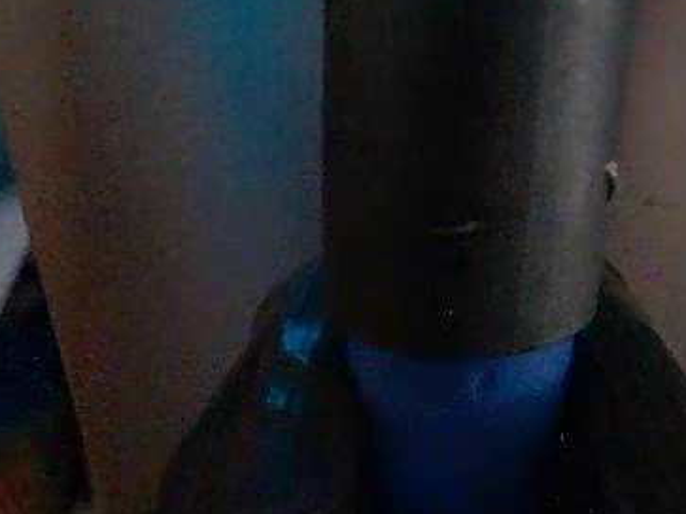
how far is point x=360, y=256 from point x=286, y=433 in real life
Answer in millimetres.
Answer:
15 mm.
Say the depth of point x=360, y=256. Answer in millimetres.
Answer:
62 mm.
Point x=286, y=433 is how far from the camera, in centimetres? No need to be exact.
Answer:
6 cm.
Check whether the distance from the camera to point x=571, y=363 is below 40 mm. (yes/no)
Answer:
No.
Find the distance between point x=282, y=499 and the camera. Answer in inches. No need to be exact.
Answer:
2 in.
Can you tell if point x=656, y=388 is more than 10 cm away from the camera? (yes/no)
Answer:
No.
